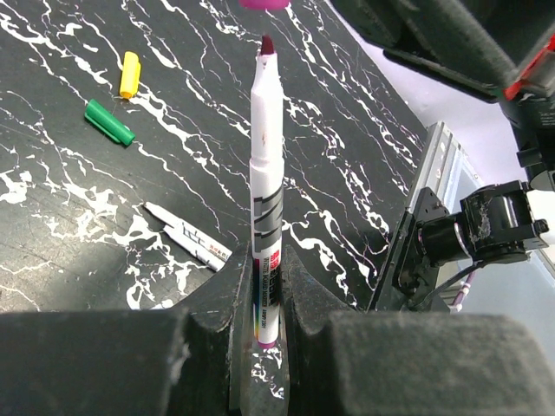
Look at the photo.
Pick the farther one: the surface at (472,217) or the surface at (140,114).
surface at (472,217)
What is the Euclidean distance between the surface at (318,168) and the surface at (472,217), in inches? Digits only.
7.5
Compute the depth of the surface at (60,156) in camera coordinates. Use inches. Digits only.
9.7
